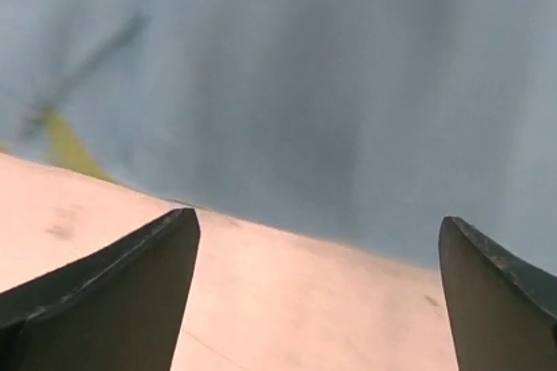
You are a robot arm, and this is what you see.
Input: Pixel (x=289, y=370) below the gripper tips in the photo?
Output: Yes.
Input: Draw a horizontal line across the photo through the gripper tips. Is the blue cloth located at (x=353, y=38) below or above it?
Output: In the photo, the blue cloth located at (x=353, y=38) is above the gripper tips.
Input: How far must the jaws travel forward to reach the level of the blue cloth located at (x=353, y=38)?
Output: 4.0 inches.
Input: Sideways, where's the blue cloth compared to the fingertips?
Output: Looks like 0.5 inches to the right.
